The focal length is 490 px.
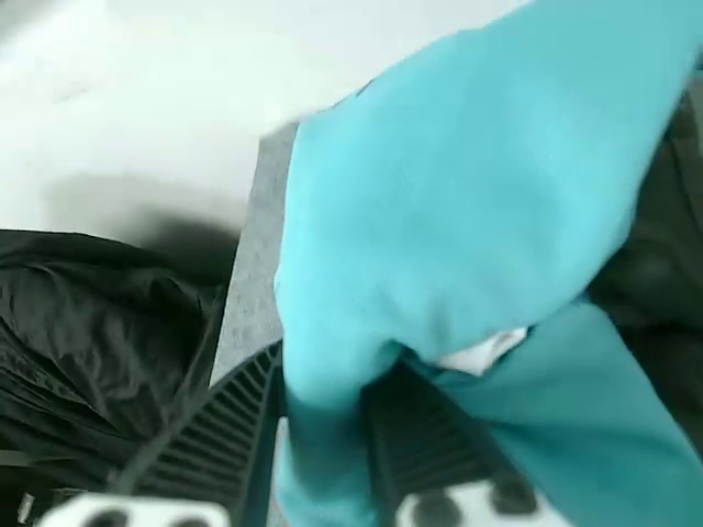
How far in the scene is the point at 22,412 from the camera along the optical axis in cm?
50.9

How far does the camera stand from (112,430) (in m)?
0.504

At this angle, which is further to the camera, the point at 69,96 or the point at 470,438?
the point at 69,96

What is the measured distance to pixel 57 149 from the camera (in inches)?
21.02

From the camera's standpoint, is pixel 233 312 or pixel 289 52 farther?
pixel 233 312

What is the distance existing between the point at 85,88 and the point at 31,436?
1.165 ft

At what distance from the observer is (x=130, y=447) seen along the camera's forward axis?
0.509 metres

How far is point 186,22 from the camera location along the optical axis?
0.366m

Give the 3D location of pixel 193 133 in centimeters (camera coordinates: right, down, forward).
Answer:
(-15.5, -13.1, 49.6)

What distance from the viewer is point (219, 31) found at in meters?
0.372

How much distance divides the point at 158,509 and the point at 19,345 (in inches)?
19.89

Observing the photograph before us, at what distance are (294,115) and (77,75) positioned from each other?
186mm

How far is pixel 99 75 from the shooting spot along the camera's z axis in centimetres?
42.5

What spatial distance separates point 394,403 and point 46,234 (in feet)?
1.743

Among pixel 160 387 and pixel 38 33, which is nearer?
pixel 38 33

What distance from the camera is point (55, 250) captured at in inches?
19.96

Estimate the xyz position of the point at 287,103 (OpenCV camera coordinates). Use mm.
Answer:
(-55, -144, 444)

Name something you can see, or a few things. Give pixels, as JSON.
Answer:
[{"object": "teal shirt", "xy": [472, 209]}]
